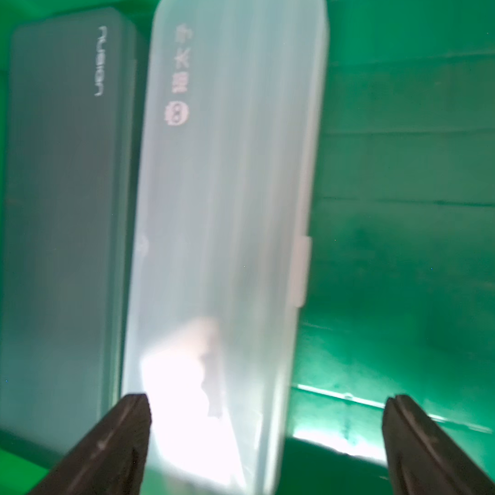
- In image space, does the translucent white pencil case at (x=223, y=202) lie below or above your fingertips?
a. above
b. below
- a
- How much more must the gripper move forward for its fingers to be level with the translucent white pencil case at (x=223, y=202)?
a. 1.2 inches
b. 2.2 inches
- b
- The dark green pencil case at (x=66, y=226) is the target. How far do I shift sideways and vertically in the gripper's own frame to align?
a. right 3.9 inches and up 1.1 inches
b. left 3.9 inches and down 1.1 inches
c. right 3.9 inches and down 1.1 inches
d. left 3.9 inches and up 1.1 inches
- d
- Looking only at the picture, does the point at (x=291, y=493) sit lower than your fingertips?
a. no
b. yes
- b
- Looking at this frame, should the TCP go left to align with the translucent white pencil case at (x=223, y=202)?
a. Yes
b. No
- a
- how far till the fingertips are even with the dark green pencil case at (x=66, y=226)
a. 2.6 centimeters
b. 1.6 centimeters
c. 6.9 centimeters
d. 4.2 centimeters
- c
